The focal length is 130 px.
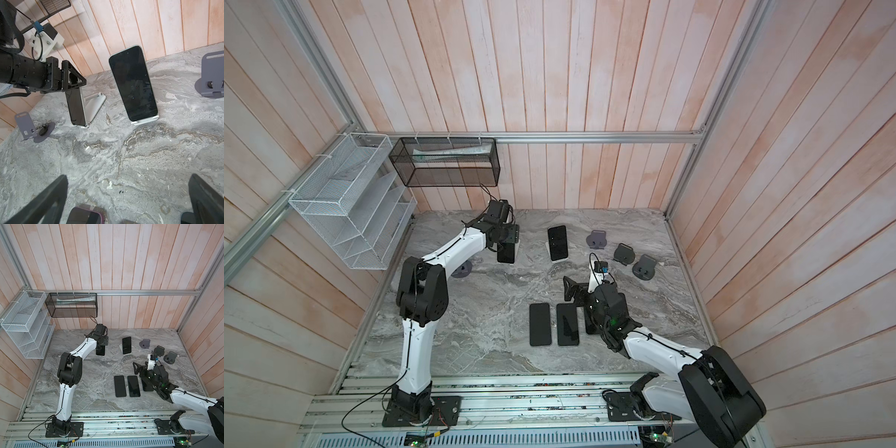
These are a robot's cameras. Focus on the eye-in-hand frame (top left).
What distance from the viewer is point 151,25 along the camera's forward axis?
1.344 feet

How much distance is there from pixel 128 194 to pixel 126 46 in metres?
0.470

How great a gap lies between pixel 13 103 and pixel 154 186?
2.568ft

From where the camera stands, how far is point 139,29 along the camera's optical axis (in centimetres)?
43.4

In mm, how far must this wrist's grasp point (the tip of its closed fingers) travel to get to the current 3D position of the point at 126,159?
177

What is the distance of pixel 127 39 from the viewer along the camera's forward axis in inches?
18.60

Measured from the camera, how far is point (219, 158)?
0.183 metres

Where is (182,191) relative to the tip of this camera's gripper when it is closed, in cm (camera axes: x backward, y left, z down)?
(-9.0, -9.8, 6.8)

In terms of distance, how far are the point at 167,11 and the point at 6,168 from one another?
69.4 centimetres

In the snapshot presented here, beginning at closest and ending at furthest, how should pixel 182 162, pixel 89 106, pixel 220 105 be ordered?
pixel 182 162 → pixel 220 105 → pixel 89 106

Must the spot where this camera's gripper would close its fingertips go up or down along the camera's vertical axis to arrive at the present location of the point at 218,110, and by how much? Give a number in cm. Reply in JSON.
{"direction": "up", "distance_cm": 5.2}

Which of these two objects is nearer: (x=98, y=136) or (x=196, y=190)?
(x=196, y=190)

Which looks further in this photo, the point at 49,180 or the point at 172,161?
the point at 49,180

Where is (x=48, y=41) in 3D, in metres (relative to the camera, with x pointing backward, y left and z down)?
(-0.309, 0.145, -0.153)

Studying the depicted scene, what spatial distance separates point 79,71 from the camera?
2.212ft

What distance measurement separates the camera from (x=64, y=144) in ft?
1.301

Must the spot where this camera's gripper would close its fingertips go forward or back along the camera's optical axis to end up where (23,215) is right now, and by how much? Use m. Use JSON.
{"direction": "back", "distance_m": 0.037}

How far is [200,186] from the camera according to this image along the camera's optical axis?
75 mm

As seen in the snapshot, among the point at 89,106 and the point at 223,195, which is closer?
the point at 223,195

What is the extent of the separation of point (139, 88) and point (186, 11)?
0.998ft

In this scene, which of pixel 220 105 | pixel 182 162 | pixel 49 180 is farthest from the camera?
pixel 49 180

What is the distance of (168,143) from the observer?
24.1cm

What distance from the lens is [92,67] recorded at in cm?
62.8

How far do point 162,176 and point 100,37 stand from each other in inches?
19.99

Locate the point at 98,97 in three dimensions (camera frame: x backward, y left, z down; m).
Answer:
(-0.456, 0.045, -0.047)

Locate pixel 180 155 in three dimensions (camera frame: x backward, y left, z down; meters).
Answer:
(-0.217, -0.127, 0.075)

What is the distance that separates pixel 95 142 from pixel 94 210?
141 mm
